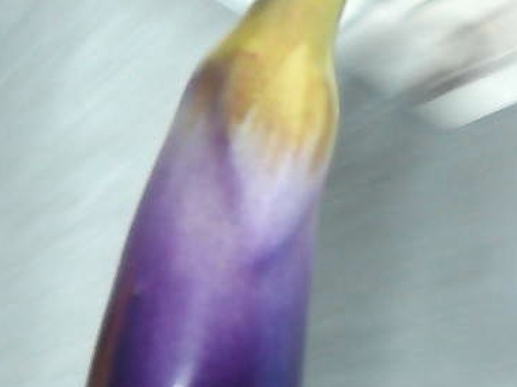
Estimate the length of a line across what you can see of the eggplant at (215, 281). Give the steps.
Actual size: about 2.9 cm
Edges: (119, 270), (307, 292)
Size in the image = sqrt((307 - 119)^2 + (292 - 270)^2) = 189 px
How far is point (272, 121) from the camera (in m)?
0.095
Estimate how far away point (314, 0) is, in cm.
10.6
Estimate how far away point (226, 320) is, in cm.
8.7
